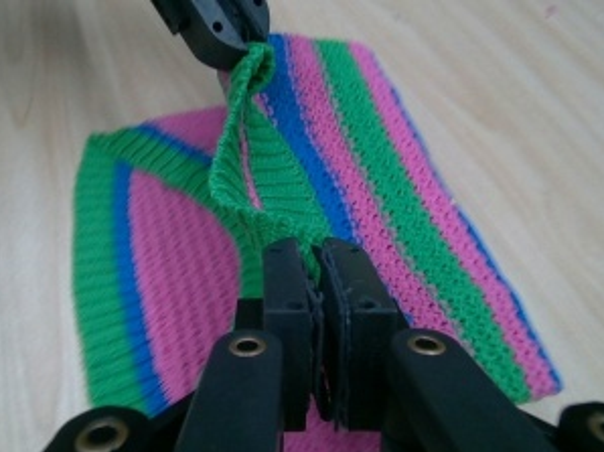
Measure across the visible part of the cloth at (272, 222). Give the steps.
True size: about 16.8 cm
Opposite edges: (76, 229), (463, 216)
Apparent size = sqrt((463 - 76)^2 + (229 - 216)^2) = 387 px
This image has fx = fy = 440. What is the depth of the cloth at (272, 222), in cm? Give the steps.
Depth = focal length * true size / apparent size = 440 * 16.8 / 387 = 19.1 cm
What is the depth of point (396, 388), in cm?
6.5
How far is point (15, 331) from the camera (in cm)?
15.8
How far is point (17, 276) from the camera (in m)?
0.17
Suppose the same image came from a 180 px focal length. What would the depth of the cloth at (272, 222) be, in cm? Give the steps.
Depth = focal length * true size / apparent size = 180 * 16.8 / 387 = 7.8 cm
